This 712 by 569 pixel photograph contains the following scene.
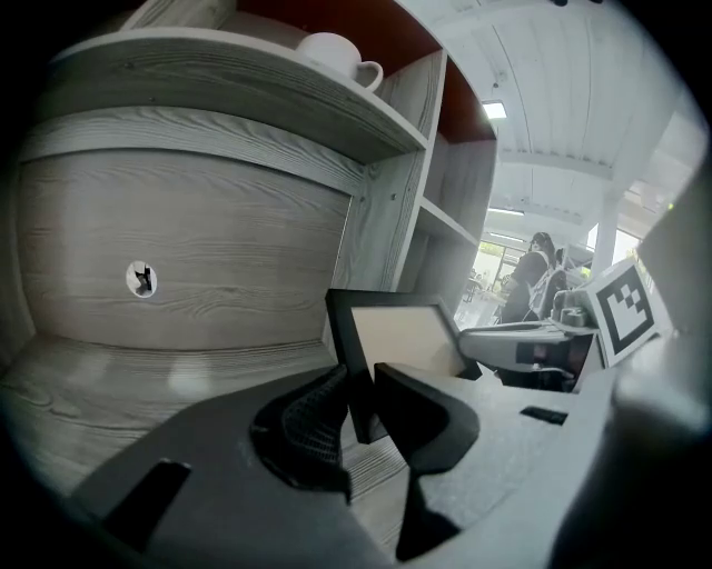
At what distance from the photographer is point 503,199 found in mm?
2787

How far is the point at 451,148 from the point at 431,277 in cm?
37.0

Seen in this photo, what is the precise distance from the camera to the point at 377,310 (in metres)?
0.132

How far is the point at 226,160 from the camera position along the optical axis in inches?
5.78

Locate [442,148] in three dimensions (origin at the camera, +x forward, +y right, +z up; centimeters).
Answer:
(34.7, 22.0, 35.6)

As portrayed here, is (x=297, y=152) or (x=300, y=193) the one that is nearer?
(x=297, y=152)

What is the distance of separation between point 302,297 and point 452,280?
1.102 ft

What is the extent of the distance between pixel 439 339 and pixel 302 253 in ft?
0.726

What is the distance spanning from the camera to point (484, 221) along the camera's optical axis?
1.030 ft

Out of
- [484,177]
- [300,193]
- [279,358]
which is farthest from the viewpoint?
[484,177]

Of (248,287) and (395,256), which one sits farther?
(248,287)

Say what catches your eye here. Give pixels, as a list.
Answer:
- desk (256,91)

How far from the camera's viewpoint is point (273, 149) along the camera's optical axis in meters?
0.164

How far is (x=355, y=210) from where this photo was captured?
0.835 feet

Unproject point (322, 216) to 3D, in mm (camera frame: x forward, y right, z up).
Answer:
(249, -58, 104)

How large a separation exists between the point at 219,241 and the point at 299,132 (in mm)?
175

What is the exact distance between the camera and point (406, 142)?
0.152 m

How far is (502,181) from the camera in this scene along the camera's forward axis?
2314 mm
